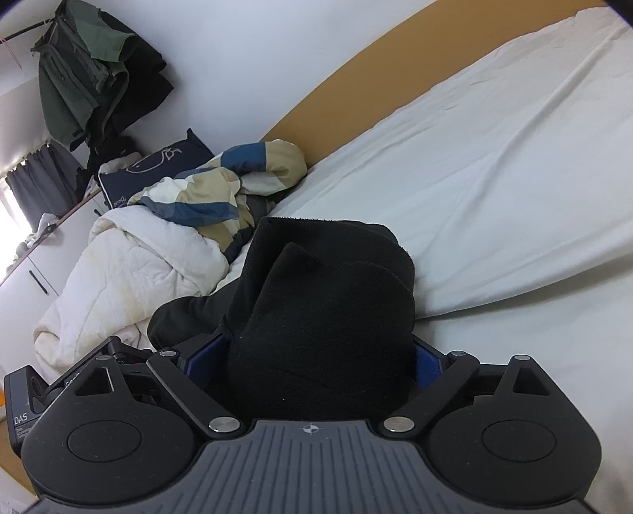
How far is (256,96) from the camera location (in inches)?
39.48

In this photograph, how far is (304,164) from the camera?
1.062 m

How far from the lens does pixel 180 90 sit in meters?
1.071

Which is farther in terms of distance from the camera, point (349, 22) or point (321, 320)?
point (349, 22)

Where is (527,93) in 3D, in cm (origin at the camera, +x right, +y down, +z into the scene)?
(33.1, -26.6, 30.6)

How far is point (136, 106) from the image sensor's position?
992mm

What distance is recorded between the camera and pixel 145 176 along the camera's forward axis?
107.5 centimetres

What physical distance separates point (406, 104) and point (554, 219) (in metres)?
0.789

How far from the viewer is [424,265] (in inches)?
9.14

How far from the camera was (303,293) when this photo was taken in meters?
0.118

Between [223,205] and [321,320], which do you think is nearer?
[321,320]

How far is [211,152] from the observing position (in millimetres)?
1278

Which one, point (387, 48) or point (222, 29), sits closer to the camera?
point (387, 48)

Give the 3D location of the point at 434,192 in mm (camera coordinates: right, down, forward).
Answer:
(141, -85, 315)

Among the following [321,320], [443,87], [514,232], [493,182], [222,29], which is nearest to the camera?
[321,320]

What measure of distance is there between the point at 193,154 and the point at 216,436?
139.1 cm

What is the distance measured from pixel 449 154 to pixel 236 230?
0.667 meters

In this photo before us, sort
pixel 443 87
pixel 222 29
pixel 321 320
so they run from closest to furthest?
pixel 321 320
pixel 443 87
pixel 222 29

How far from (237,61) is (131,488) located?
4.013 ft

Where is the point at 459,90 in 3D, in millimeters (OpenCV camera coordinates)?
(341, -407, 537)

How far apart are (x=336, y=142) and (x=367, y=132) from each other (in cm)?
14.7

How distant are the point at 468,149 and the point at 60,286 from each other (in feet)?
4.628

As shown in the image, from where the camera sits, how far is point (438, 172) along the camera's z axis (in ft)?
1.128
